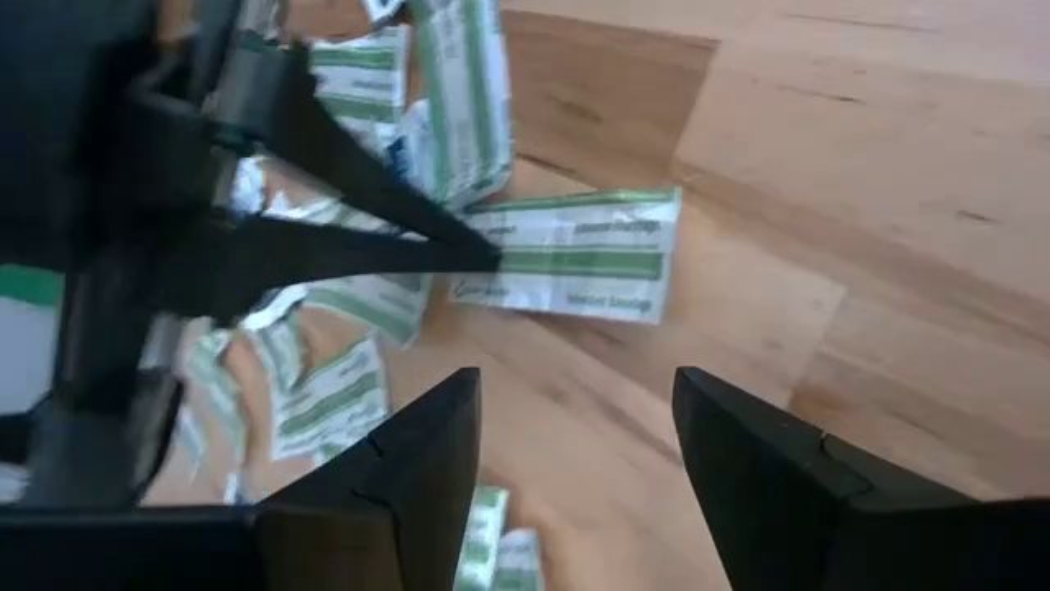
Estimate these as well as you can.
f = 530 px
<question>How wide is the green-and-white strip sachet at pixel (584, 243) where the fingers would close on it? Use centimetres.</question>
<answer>3.4 cm.</answer>
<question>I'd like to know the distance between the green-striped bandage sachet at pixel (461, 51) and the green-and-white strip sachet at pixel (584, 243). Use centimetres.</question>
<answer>8.8 cm.</answer>
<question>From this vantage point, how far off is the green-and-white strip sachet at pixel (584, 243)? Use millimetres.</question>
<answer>152 mm.</answer>
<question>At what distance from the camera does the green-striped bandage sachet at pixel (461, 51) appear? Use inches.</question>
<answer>7.3 in.</answer>
